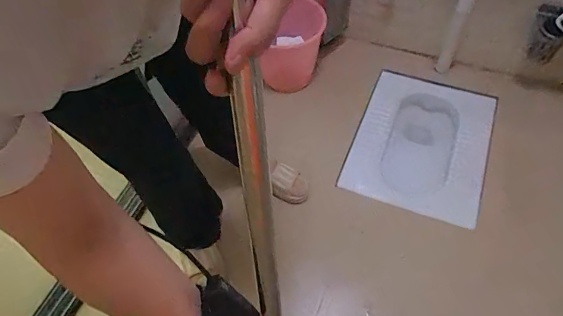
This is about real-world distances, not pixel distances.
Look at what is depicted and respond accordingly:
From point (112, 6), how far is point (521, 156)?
1507mm

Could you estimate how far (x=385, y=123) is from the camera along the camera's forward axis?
1.50 metres

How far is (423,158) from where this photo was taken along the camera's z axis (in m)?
1.41

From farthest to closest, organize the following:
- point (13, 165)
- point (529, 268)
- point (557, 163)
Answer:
point (557, 163) → point (529, 268) → point (13, 165)

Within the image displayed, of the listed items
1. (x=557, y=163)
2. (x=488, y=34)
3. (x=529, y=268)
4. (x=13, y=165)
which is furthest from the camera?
(x=488, y=34)

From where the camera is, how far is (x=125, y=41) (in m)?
0.36

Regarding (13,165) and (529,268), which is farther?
(529,268)

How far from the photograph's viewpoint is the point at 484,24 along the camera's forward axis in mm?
1530

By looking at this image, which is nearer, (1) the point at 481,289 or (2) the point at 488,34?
(1) the point at 481,289

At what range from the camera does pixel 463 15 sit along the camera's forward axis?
1.33 meters

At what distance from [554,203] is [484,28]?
0.71 meters

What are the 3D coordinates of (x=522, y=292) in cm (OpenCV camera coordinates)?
(69.1, 38.7, 112.3)

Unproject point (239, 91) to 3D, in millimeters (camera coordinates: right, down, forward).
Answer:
(-29, -46, 273)

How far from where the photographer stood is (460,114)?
144.6 centimetres

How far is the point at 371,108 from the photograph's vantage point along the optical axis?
4.969ft

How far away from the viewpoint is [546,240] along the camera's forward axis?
124.8 cm

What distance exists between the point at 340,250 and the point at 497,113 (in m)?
0.82

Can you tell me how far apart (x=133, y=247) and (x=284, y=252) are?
0.83 m

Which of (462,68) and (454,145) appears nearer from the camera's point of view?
(454,145)

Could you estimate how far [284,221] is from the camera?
123.6cm

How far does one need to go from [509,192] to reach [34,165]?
1532 millimetres

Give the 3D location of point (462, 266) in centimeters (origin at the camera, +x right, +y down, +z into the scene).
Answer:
(58.6, 35.2, 126.9)

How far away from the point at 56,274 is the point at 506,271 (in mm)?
1238
